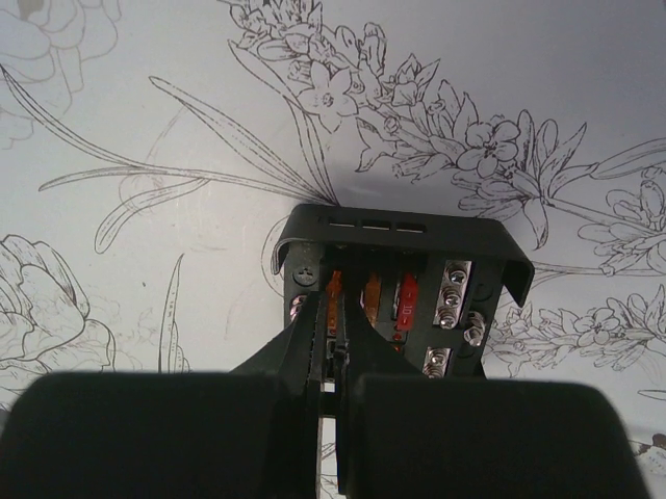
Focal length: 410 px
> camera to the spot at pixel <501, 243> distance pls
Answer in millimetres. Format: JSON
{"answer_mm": 142}
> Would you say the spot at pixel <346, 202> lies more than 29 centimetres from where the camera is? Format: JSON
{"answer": false}
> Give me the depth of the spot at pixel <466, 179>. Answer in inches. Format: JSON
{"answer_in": 6.1}
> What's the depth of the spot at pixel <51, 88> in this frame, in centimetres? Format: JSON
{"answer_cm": 15.0}
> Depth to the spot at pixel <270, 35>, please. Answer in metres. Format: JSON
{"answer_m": 0.137}
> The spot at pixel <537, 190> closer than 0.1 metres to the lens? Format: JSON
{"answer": false}
